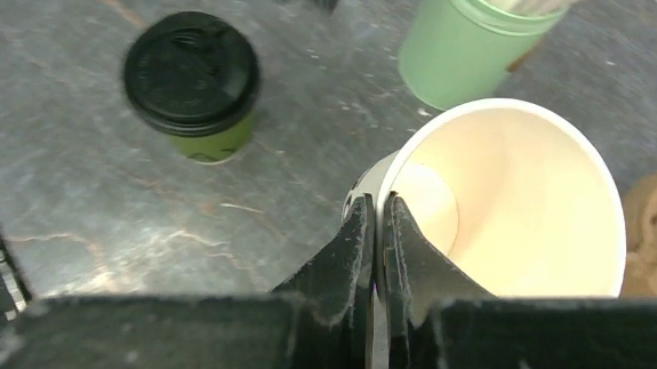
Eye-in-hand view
Input: Across, is the black lid seen at x=191, y=72 bigger than 17 cm? Return a boolean.
Output: false
Input: Kindly provide the distance between the mint-green cup seen at x=471, y=41 and the black lid seen at x=191, y=72. In cm, please.
Output: 20.6 cm
Input: How much distance separates the camera from the mint-green cup seen at x=471, y=41 in cm?
Output: 38.4 cm
